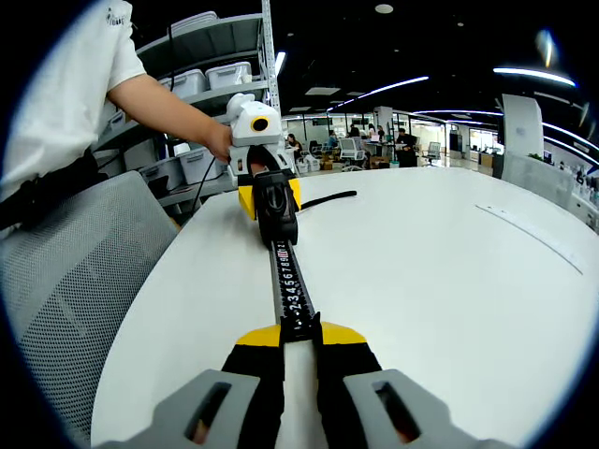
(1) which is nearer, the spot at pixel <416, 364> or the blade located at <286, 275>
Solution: That's the spot at pixel <416, 364>.
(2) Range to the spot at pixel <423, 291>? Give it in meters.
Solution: 0.139 m.
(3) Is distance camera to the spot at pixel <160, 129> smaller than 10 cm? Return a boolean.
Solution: False
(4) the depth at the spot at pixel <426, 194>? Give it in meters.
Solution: I'd say 0.373 m.
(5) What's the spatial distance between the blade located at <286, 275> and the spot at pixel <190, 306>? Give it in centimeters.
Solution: The distance is about 9.6 cm.
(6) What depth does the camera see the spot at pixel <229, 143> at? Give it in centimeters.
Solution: 29.0 cm from the camera.
